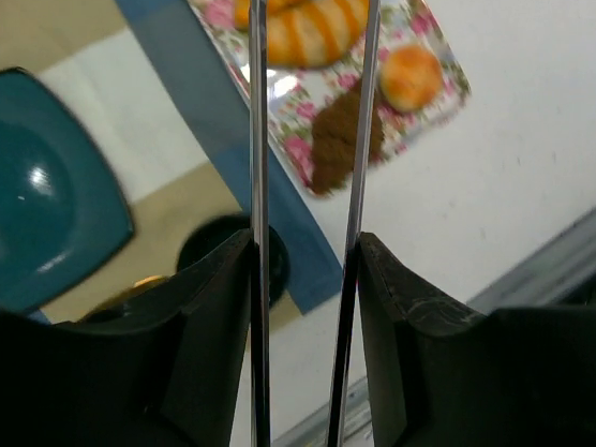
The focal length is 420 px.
Q: What's the grasp width for the bun at pixel [411, 77]? Reply in plain English.
A: In reality, the bun at pixel [411, 77] is 6.5 centimetres wide.
